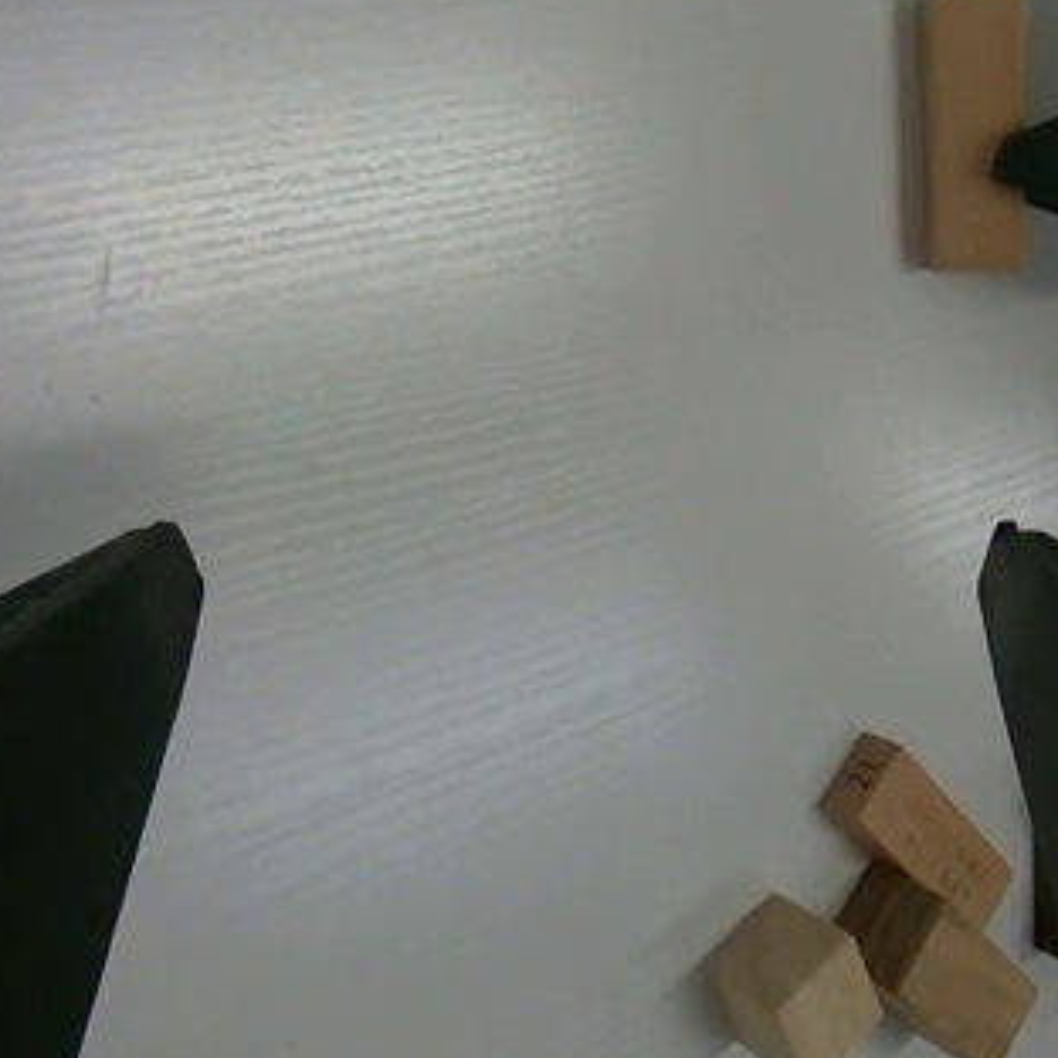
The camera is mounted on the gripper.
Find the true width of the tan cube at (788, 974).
4.1 centimetres
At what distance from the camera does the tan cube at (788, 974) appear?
33.2 centimetres
